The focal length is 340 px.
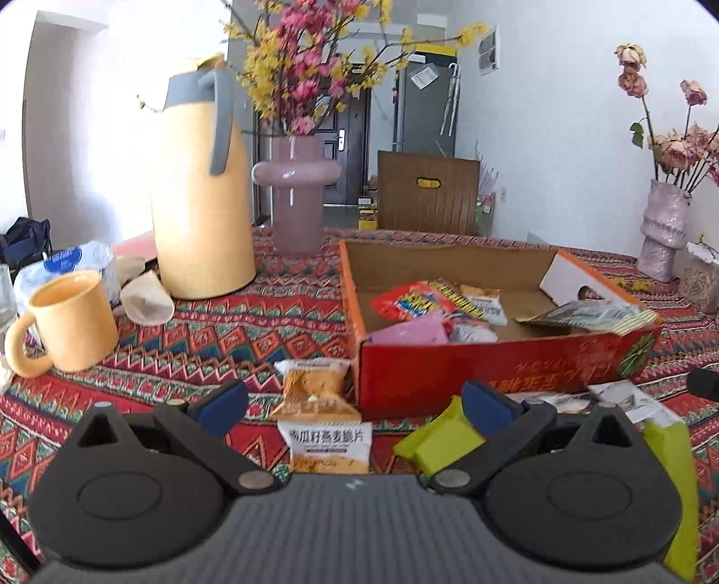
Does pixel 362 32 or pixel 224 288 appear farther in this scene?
pixel 362 32

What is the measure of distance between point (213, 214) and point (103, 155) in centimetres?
313.0

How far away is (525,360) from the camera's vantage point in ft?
0.734

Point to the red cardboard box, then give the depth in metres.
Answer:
[494,371], 0.225 metres

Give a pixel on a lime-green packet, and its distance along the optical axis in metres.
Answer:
[438, 443], 0.188 metres

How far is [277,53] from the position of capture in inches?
12.68

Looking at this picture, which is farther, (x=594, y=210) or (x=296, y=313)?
(x=594, y=210)

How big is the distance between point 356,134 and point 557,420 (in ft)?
16.086

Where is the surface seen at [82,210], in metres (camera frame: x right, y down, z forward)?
(-2.745, -0.901, 2.455)

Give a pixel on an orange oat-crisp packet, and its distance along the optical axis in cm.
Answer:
[320, 413], 21.7 cm

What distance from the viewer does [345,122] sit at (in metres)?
4.295

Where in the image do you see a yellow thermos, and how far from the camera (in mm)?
(200, 189), 344 mm

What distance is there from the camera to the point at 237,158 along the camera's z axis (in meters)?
0.367

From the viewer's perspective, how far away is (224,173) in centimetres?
35.2

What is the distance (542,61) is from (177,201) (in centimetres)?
177.6

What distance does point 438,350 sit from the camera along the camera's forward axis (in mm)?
210

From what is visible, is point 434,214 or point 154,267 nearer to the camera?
point 154,267

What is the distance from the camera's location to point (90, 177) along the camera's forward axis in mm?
2328

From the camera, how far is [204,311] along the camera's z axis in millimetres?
375

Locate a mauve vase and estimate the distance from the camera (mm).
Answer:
(297, 198), 510 mm

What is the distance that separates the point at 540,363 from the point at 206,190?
14.97 inches

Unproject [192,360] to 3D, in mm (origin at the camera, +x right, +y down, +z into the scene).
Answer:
(-155, 58, 288)

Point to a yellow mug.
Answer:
[74, 321]
